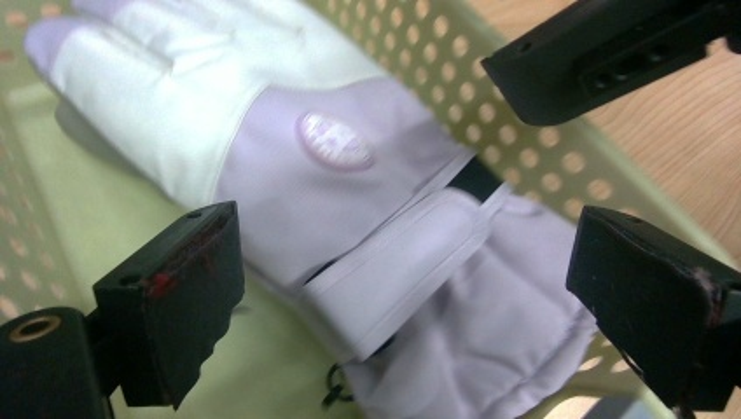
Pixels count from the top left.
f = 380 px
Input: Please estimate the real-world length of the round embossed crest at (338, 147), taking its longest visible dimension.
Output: approx. 2.8 cm
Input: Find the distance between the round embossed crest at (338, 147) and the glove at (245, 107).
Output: approx. 3.5 cm
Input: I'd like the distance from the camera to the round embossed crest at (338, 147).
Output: approx. 13.4 cm
